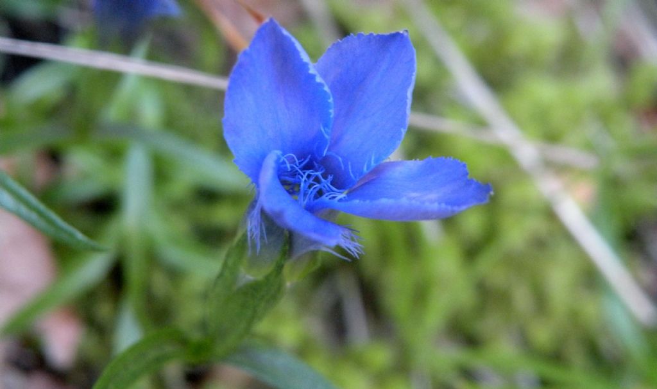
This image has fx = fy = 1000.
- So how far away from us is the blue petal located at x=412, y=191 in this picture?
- about 10.3 cm
